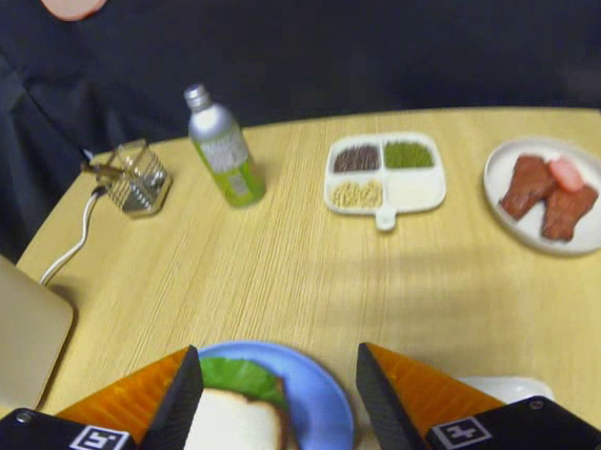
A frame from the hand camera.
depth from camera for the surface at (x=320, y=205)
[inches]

18.3 inches

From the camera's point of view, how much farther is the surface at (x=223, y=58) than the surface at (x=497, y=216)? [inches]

9.5 inches

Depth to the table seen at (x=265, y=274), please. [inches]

15.9 inches

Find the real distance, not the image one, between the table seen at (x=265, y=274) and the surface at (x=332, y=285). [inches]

3.2 inches

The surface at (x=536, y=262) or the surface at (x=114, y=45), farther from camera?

the surface at (x=114, y=45)

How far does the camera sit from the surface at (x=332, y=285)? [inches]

14.6 inches

